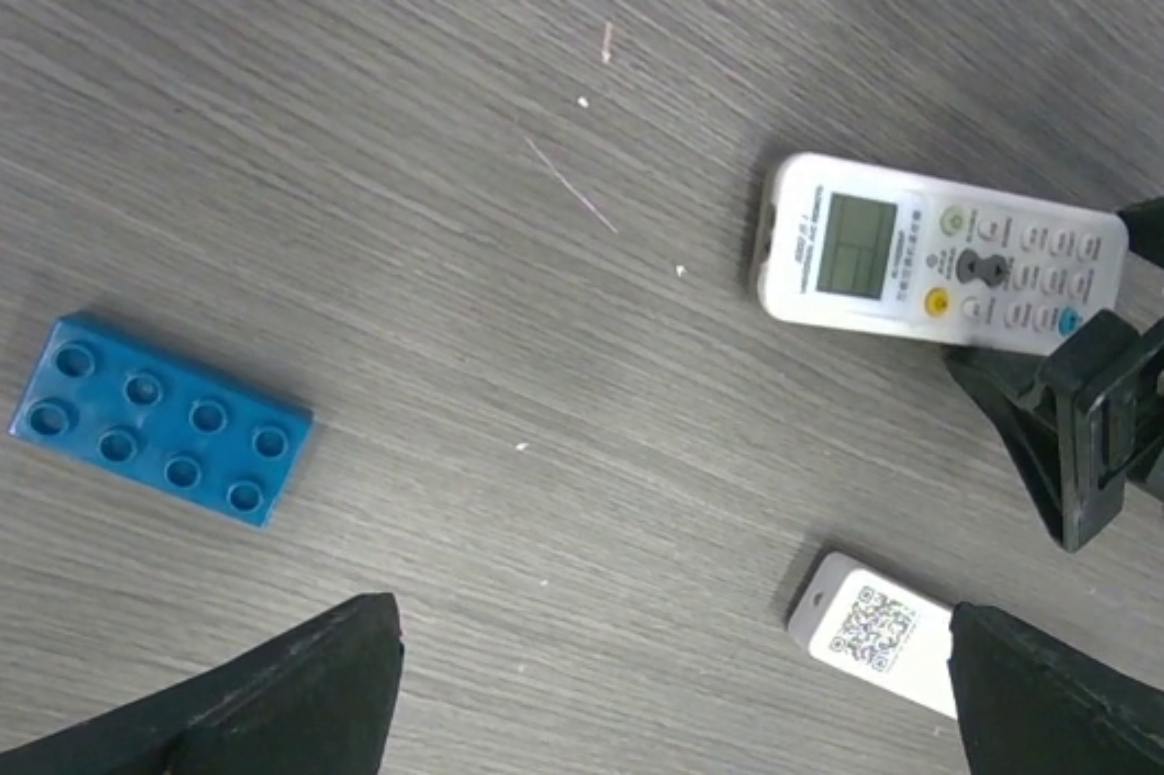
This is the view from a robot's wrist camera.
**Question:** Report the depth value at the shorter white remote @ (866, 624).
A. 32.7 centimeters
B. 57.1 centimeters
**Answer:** A

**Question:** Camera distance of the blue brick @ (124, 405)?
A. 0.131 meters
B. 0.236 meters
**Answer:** B

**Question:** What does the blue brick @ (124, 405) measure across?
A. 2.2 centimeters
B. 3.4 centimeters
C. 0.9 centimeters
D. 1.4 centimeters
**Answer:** B

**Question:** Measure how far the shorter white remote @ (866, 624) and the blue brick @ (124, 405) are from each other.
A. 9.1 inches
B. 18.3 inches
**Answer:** A

